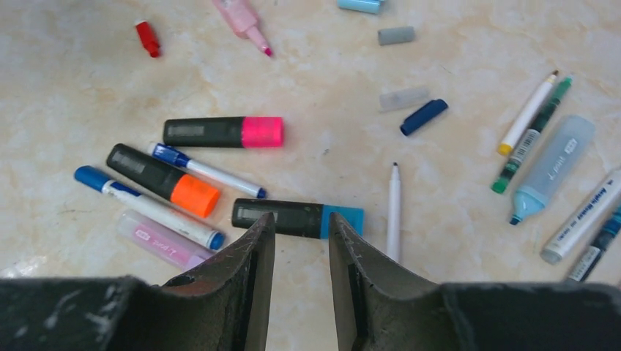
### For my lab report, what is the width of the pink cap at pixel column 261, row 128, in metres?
About 0.03 metres

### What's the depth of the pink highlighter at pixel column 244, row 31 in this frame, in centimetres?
About 29 centimetres

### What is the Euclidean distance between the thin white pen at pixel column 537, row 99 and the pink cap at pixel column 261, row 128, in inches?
About 9 inches

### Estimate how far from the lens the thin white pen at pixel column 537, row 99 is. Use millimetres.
About 260 millimetres

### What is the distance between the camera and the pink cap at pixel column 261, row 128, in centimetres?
About 26 centimetres

